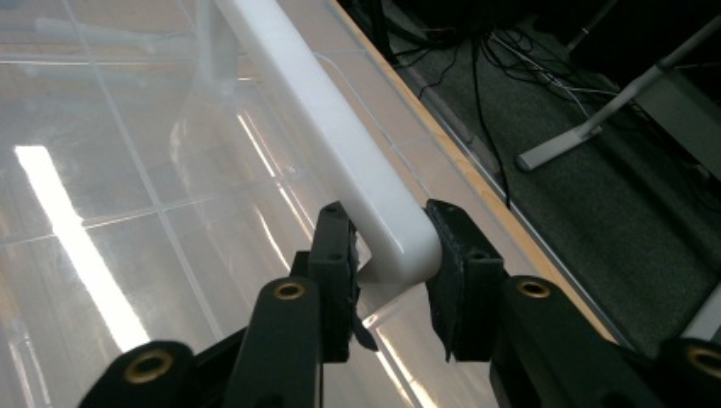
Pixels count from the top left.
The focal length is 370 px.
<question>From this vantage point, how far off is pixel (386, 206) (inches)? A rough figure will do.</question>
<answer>Roughly 4 inches from the viewpoint.</answer>
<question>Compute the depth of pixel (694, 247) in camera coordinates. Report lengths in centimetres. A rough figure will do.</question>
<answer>The depth is 140 centimetres.</answer>
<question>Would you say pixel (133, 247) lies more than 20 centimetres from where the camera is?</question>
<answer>yes</answer>
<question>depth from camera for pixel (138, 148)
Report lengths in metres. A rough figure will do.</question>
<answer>Roughly 0.32 metres.</answer>
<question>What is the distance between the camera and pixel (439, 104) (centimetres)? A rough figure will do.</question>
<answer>141 centimetres.</answer>
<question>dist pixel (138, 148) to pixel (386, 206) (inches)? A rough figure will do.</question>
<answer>12 inches or so.</answer>
